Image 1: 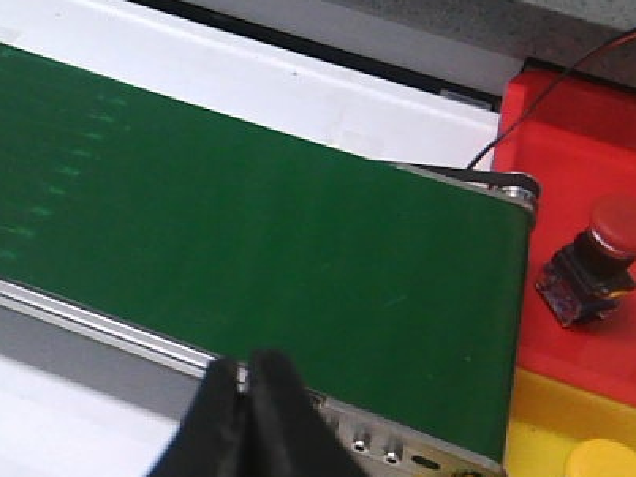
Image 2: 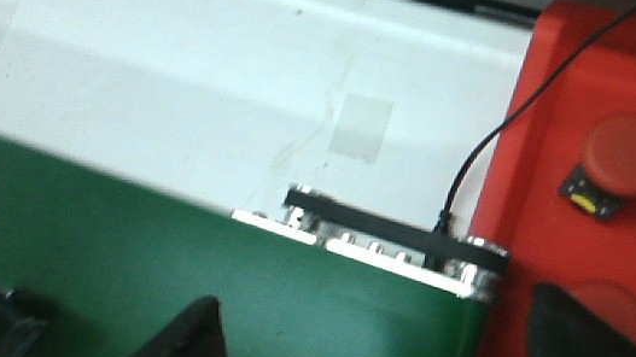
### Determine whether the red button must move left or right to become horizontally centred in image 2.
left

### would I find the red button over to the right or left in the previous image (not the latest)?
right

